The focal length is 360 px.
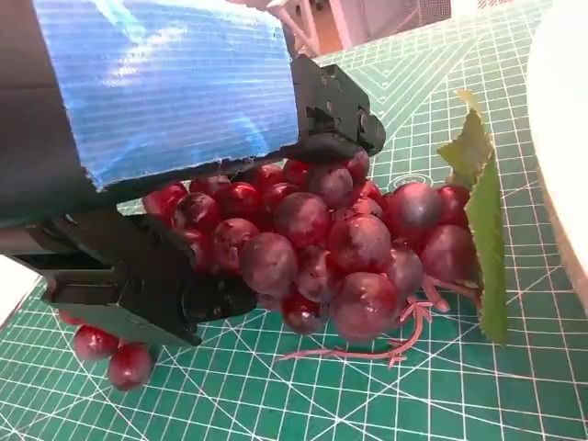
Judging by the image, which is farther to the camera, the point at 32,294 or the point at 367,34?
the point at 367,34

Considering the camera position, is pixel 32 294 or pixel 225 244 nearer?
pixel 225 244

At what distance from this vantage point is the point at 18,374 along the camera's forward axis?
0.190 meters

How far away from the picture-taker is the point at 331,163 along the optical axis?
4.20 inches

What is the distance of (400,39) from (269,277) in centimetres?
25.8

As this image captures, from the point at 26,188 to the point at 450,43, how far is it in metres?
0.278

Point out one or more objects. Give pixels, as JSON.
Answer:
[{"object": "green leaf", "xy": [478, 221]}]

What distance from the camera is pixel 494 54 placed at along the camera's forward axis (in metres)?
0.222

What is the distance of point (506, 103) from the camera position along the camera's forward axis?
188mm

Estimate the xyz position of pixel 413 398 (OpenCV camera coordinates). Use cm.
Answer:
(3.8, 5.5, 11.2)

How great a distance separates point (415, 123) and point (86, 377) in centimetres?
21.6

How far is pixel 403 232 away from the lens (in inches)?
4.74

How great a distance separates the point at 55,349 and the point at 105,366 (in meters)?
0.044

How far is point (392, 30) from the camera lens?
5.940 ft

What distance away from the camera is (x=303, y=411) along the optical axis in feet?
0.404

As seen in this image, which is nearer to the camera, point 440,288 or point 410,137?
point 440,288

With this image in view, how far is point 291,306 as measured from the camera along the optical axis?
119mm

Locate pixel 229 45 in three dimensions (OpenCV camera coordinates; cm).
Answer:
(-1.1, -3.1, 6.3)
